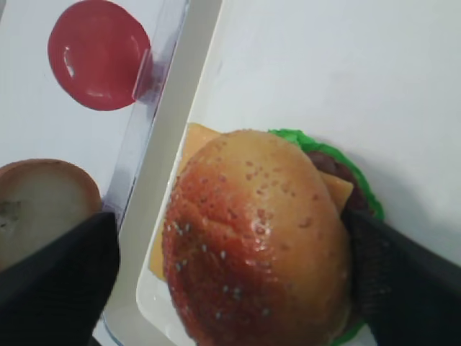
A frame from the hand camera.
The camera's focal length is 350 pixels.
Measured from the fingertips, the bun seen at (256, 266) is 1.1in away.
